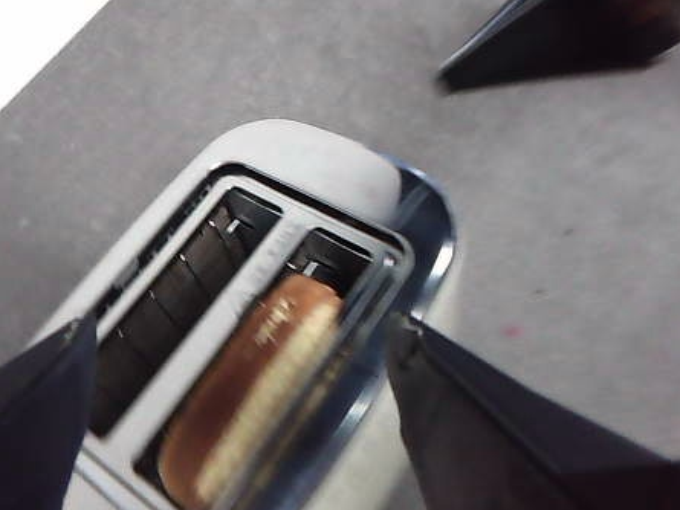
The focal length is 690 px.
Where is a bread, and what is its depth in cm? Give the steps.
Position in the image: (225, 420)
Edges: (169, 495), (323, 284)
Apparent size = sqrt((323 - 169)^2 + (495 - 284)^2) = 261 px
Real size ≈ 10.9 cm
Distance = focal length * real size / apparent size = 690 * 10.9 / 261 = 28.8 cm
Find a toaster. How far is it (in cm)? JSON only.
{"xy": [283, 199], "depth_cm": 35.9}
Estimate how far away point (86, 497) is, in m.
0.29
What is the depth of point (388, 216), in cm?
34.0
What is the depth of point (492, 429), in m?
0.09
